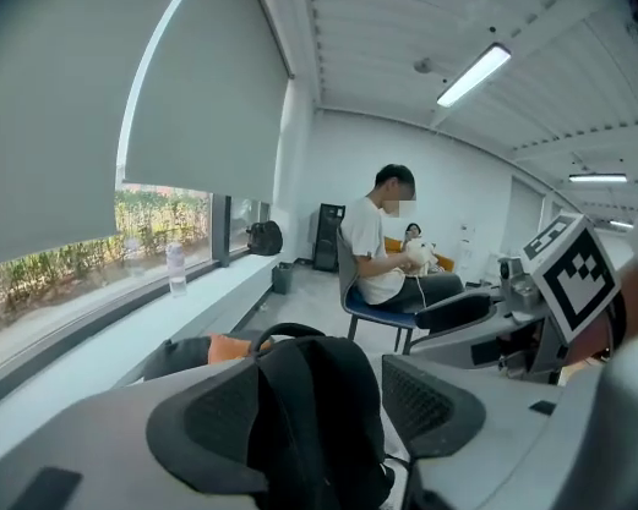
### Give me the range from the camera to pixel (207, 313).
87.7 cm.

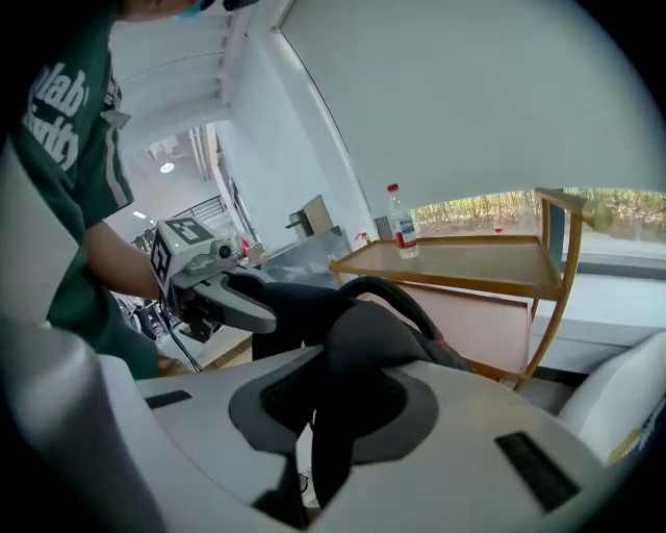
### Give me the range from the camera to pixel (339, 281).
72.8 cm.

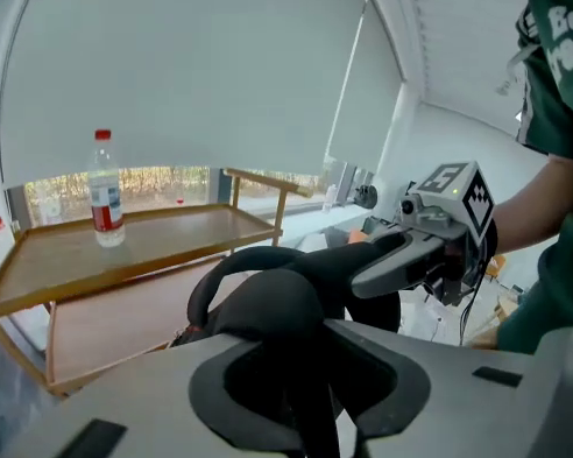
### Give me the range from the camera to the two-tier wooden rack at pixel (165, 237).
39.6 cm.

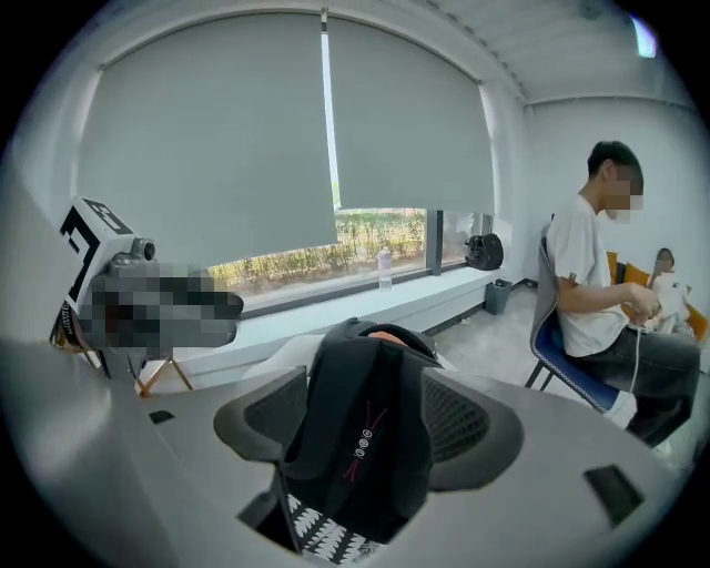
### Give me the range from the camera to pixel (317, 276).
126.8 cm.

